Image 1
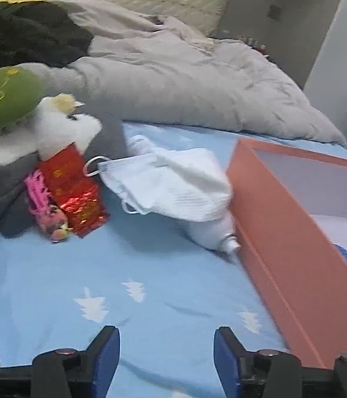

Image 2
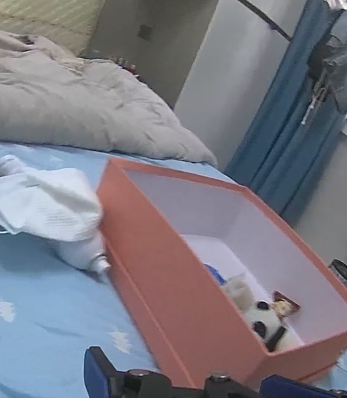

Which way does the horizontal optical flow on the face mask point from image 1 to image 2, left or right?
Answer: Left.
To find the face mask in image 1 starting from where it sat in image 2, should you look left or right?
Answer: Right.
